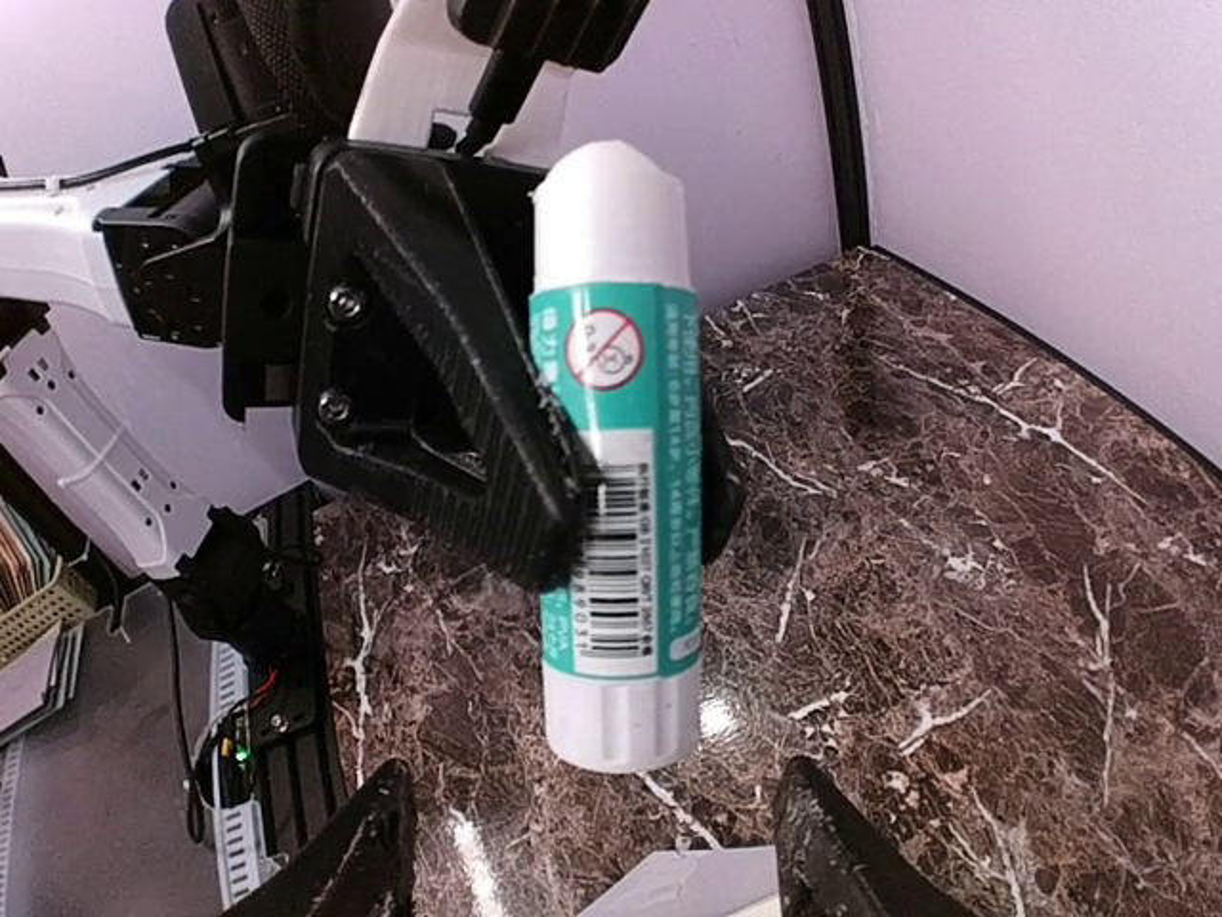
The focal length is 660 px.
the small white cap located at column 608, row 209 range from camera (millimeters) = 80
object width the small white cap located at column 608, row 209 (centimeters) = 2
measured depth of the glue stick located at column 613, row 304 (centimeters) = 8
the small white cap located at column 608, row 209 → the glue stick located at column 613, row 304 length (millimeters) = 13
